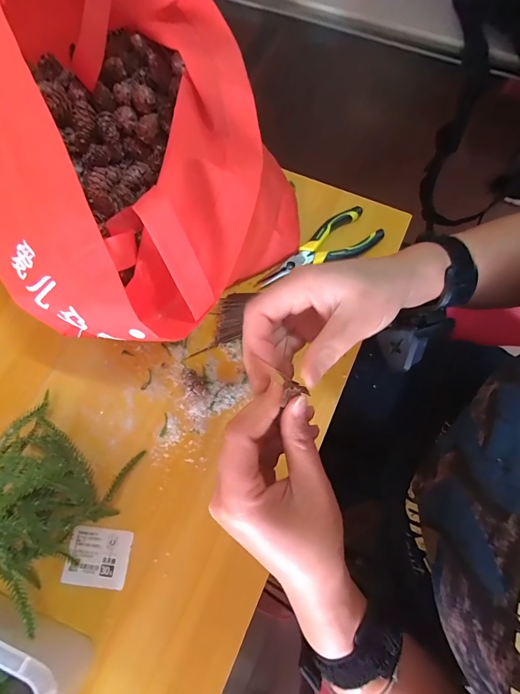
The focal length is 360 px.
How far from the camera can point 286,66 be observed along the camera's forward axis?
1.951ft

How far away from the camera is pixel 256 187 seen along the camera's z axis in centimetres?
30.8

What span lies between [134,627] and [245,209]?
0.379m

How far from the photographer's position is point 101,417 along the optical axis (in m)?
0.384

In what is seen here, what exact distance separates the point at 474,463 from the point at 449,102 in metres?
0.552

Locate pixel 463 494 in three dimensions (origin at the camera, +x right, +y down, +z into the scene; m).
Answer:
(0.128, 0.092, 0.217)

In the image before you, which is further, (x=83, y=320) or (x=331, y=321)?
(x=83, y=320)

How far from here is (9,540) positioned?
303 mm

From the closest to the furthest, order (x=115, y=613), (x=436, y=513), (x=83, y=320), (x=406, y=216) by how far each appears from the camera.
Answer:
(x=436, y=513) → (x=83, y=320) → (x=115, y=613) → (x=406, y=216)

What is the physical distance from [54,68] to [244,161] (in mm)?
255

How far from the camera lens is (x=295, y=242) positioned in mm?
421

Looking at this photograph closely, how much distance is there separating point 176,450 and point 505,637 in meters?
0.289

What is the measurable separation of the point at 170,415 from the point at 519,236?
1.189ft

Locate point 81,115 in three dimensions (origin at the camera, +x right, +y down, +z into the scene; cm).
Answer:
(-18.1, -23.7, 37.5)

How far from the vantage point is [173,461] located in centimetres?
36.5

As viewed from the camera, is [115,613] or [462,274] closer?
[462,274]

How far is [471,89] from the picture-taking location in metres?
0.490

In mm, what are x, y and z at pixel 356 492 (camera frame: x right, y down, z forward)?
(112, 167, 403)

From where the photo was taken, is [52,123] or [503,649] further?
[52,123]

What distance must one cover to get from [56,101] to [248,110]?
7.79 inches

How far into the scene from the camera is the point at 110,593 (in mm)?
331

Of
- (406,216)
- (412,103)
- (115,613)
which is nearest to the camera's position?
(115,613)

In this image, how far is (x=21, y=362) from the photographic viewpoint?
16.15 inches
